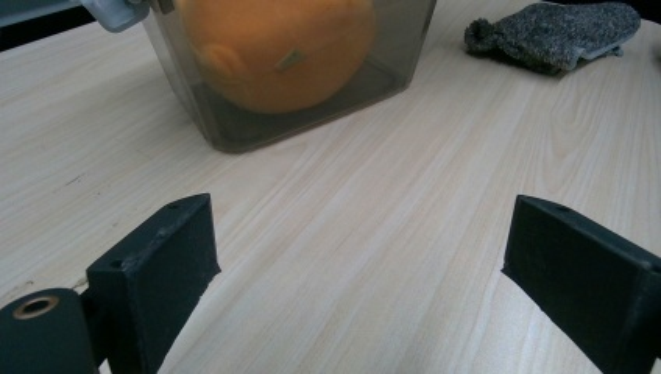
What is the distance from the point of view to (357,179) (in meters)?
0.234

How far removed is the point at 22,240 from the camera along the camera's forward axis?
19.9cm

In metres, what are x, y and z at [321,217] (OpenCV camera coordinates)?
(-0.004, 0.019, 0.212)

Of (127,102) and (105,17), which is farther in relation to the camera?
(127,102)

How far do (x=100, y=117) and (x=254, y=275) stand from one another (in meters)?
0.213

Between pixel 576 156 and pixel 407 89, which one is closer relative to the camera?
pixel 576 156

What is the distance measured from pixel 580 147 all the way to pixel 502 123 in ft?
0.192

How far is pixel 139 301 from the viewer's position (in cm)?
6.2

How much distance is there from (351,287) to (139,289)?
132mm

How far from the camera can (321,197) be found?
0.734 feet

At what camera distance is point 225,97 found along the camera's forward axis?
21.8 centimetres

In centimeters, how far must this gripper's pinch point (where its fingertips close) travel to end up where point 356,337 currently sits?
8.2

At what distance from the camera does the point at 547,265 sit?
72 mm

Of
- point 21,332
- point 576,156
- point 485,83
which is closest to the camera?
point 21,332

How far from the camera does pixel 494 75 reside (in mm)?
334

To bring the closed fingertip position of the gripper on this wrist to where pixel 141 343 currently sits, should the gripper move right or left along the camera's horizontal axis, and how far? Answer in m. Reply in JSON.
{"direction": "left", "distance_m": 0.046}

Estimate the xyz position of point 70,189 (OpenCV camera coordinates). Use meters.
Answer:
(-0.176, 0.002, 0.228)

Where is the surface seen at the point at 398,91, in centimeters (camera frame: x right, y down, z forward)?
(6.2, -8.6, 30.4)

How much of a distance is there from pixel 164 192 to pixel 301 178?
9.2 cm

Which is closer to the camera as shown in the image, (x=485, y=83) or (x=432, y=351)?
(x=432, y=351)

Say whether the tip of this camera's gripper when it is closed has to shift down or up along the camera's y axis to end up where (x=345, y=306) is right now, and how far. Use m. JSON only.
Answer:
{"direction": "down", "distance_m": 0.055}

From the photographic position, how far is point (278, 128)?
0.837 feet

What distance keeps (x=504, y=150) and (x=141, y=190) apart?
26.4 cm

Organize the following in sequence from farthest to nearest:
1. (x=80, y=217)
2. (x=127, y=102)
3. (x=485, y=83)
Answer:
(x=485, y=83) → (x=127, y=102) → (x=80, y=217)

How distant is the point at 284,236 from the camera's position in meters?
0.202

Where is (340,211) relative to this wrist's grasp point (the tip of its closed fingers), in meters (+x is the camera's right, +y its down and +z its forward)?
(-0.003, 0.009, 0.103)

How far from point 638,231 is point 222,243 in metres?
0.251
